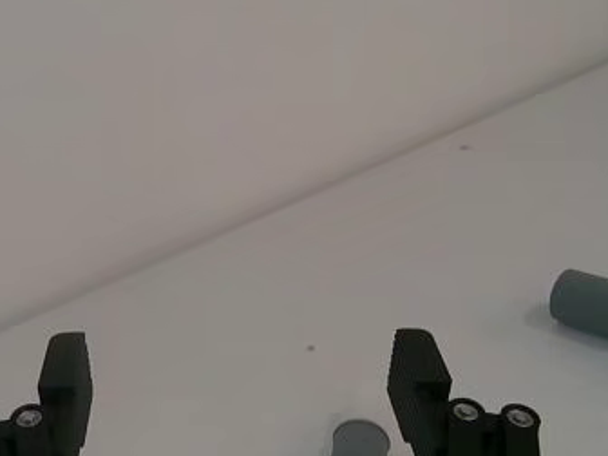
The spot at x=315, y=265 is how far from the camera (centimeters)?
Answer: Roughly 51.9cm.
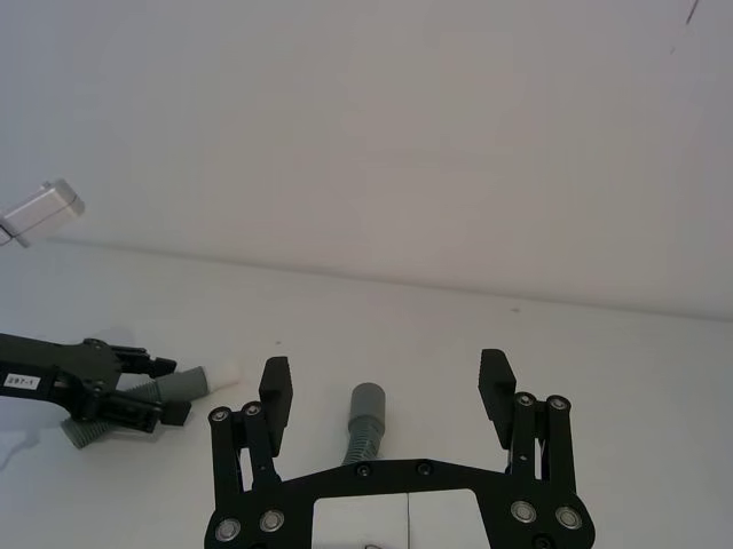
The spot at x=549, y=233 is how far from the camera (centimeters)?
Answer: Roughly 53.5cm.
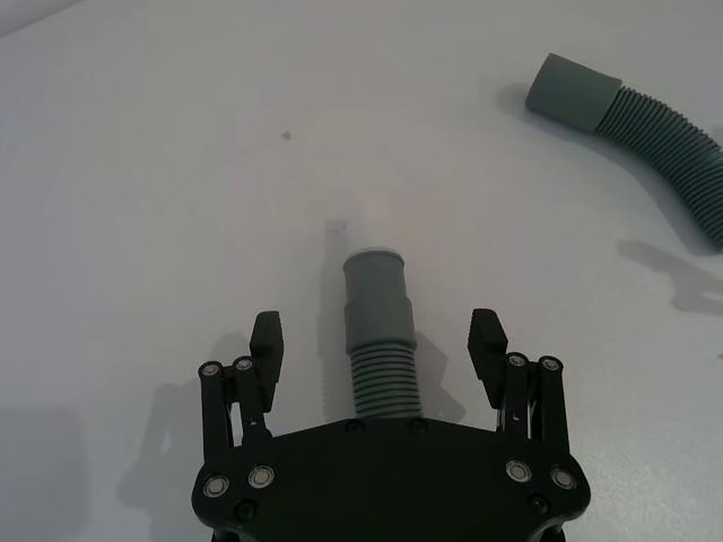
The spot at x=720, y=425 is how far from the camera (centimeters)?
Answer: Roughly 18.4cm.
